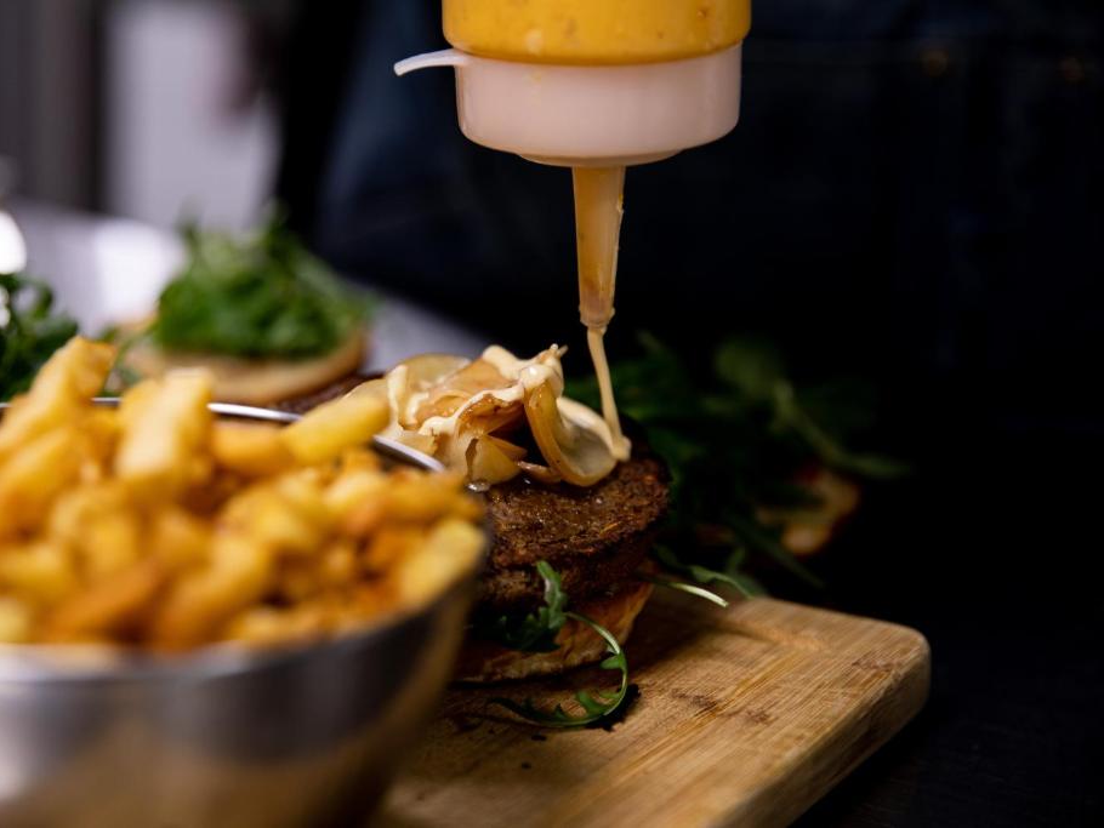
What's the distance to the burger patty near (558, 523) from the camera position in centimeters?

60.3 centimeters.

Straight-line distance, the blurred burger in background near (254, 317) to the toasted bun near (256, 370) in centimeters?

2.8 centimeters.

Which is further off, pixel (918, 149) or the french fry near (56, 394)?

Pixel (918, 149).

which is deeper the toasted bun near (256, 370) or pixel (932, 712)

The toasted bun near (256, 370).

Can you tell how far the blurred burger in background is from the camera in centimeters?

99.9 centimeters.

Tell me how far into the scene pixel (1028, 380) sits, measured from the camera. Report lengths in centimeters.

95.5 centimeters.

